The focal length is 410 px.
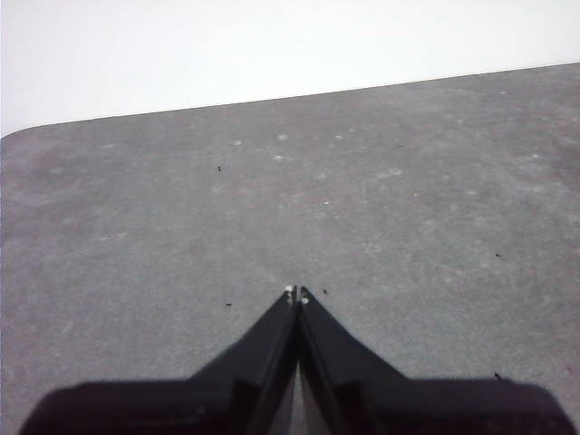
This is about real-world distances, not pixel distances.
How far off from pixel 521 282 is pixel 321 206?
0.191 m

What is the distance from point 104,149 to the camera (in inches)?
23.18

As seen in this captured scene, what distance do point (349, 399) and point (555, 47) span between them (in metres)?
0.964

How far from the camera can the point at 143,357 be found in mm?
270

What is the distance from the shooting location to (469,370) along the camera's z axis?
0.247 m

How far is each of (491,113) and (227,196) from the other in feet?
1.391

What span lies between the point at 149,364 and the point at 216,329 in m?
0.047

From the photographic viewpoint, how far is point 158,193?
465mm

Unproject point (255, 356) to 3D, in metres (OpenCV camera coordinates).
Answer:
(-0.009, 0.029, 0.087)

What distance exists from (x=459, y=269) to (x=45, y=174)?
1.644 feet

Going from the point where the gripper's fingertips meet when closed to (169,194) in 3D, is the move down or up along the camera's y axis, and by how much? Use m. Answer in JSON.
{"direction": "up", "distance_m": 0.053}

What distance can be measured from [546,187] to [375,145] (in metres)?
0.203

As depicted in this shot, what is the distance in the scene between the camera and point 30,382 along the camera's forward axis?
0.258m

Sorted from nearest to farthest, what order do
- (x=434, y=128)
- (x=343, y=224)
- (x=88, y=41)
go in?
(x=343, y=224) < (x=434, y=128) < (x=88, y=41)

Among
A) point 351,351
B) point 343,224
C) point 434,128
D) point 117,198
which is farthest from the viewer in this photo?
point 434,128

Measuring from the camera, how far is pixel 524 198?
16.14 inches

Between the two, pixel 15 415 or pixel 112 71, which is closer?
pixel 15 415

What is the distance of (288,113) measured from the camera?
68.1 cm

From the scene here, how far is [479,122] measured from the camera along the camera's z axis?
592 mm

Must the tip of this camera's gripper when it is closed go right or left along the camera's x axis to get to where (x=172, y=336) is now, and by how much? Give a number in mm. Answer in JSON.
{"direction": "left", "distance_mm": 85}

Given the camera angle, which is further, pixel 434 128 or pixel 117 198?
pixel 434 128

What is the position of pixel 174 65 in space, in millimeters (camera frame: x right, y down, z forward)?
(-203, -253, 686)

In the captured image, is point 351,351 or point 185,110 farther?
point 185,110

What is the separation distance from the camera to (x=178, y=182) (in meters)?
0.485

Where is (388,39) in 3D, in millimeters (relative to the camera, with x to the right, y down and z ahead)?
(163, -318, 734)

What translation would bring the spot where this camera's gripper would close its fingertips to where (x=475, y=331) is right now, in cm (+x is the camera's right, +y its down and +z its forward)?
(11.8, 4.8, 13.9)

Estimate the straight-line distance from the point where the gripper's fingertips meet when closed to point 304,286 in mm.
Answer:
185
